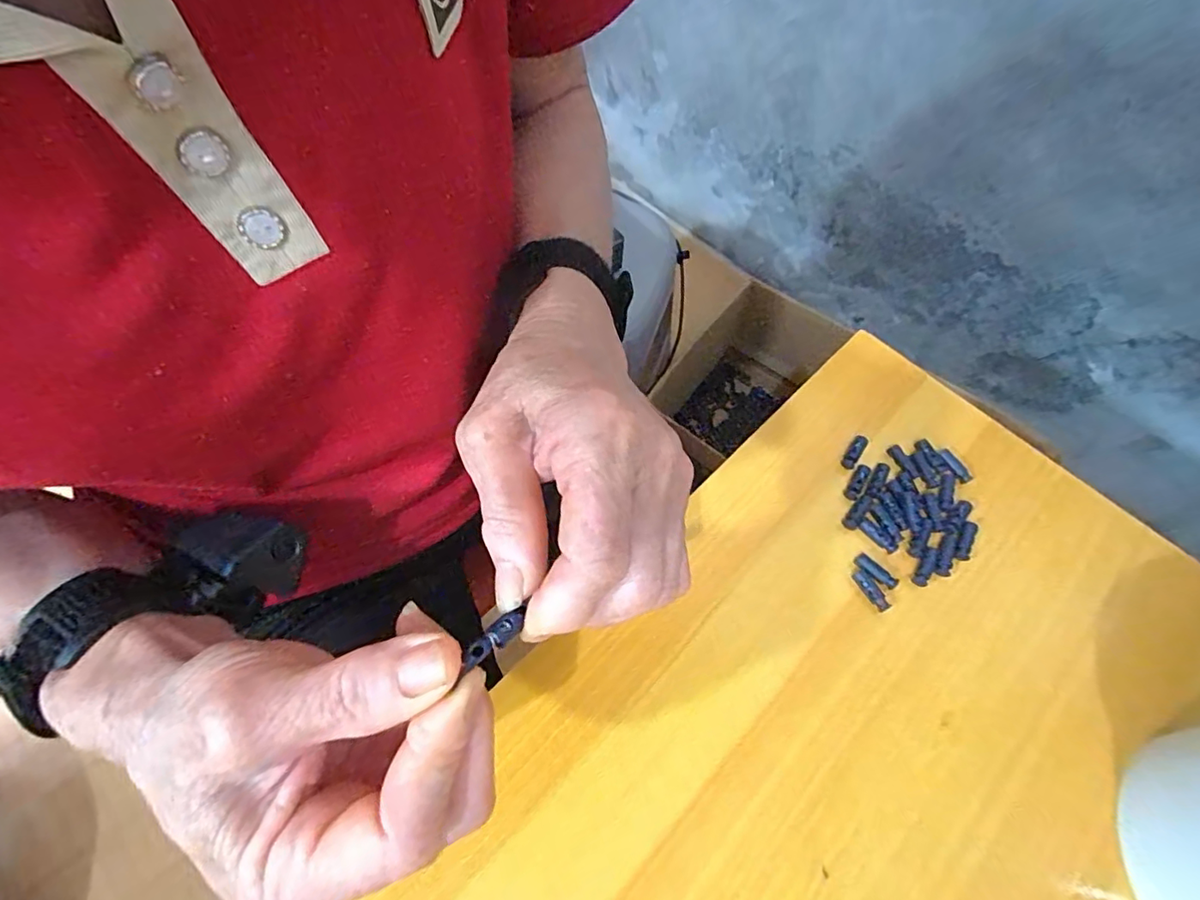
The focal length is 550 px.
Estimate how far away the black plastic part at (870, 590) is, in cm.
29.8
